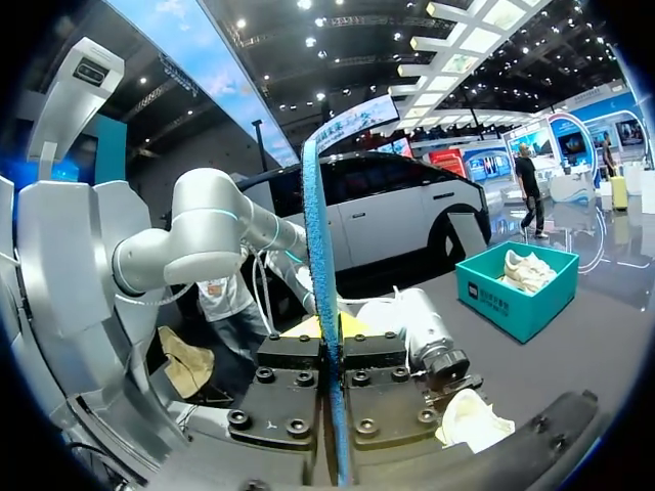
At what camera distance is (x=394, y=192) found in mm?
2531

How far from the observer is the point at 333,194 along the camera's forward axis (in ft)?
8.970

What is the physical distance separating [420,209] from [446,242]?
0.611 metres

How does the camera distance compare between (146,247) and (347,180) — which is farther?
(347,180)

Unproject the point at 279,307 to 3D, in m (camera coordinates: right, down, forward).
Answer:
(-0.682, 0.934, 2.672)

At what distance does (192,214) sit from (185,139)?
24.874 feet

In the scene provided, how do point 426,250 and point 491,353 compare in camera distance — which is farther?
point 426,250

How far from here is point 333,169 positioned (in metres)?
2.679

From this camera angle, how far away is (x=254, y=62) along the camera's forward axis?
3903 mm

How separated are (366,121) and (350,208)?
4683 millimetres

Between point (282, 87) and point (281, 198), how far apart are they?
4.520 m

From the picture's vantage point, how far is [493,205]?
4905 mm

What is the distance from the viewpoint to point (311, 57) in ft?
13.825

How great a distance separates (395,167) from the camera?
8.510 ft

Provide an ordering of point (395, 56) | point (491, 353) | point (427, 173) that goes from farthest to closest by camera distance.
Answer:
point (395, 56), point (427, 173), point (491, 353)

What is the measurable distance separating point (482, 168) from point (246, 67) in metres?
7.529

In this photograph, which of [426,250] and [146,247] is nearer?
[146,247]

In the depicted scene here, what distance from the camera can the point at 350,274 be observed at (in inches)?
105.01

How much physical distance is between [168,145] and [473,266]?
810.1cm

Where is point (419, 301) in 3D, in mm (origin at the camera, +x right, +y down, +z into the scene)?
(202, 153, 462)

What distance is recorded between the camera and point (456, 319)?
0.575 m

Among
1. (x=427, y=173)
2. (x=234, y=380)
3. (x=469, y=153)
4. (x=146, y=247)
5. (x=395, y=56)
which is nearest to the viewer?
(x=146, y=247)

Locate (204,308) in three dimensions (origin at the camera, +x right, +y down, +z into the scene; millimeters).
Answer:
(-878, 498, 1245)
